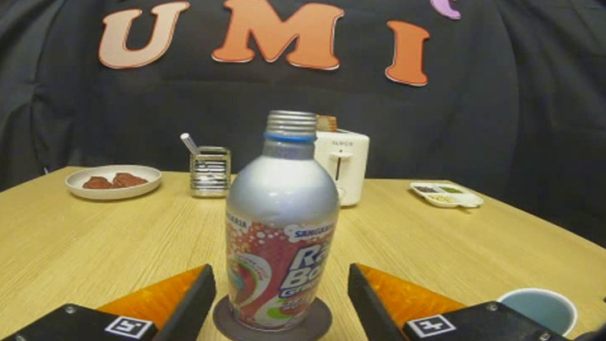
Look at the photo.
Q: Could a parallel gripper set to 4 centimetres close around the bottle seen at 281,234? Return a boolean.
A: false
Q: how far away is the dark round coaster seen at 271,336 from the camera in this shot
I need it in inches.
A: 6.6 inches
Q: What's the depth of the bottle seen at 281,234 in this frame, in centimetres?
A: 13.7 centimetres
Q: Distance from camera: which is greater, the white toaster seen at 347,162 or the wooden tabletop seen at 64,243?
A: the white toaster
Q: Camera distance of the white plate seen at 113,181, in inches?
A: 19.8 inches
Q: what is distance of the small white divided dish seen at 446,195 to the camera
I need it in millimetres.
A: 511 millimetres
